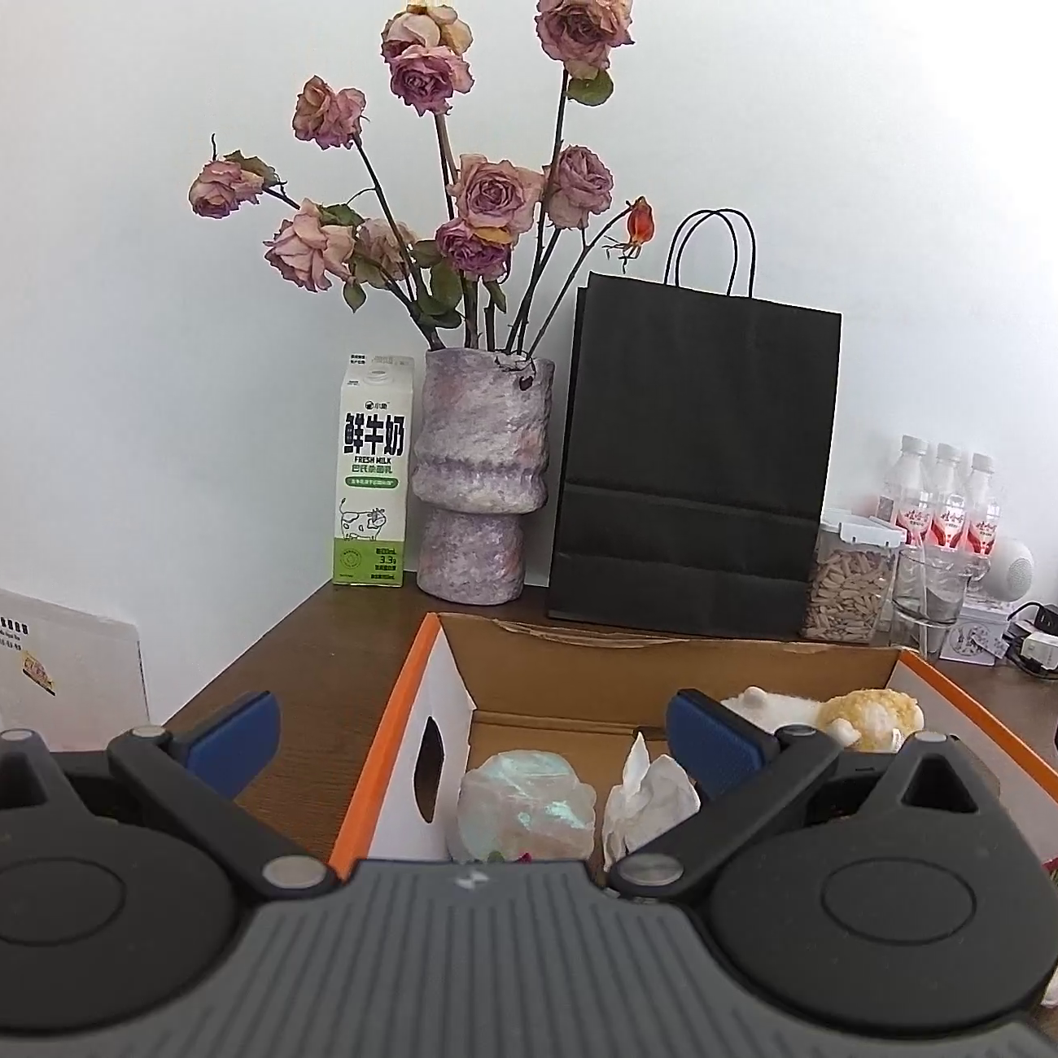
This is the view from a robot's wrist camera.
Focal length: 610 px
Query: What's the actual width across the milk carton near (378, 383) (inches)? Leave out the unit.
Result: 2.7
Query: camera to the white lid near (852, 526) distance pls
In inches, please. Leave out the unit.
Result: 20.2
Query: Next: overall length of the milk carton near (378, 383). In inches, please. Leave out the unit.
Result: 9.2
Query: how far away is the vase from the camera in this shot
In inches, please. Leave out the unit.
Result: 21.3
